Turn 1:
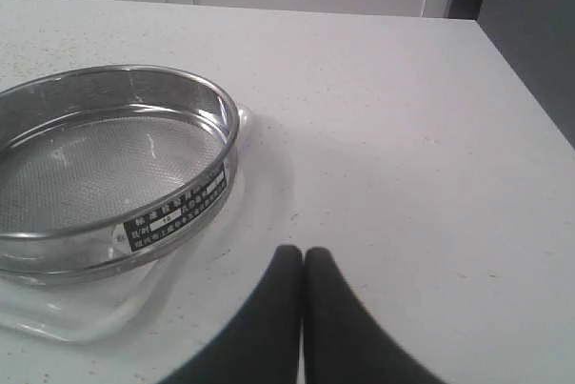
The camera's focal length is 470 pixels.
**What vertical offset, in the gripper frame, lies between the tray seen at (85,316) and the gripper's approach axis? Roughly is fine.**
4 inches down

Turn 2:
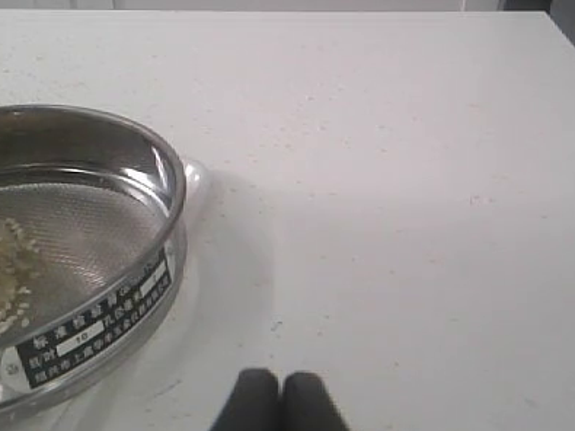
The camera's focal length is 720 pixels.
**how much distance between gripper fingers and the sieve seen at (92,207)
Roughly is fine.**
roughly 13 inches

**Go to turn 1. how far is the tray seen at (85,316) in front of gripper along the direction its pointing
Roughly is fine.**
roughly 5 inches

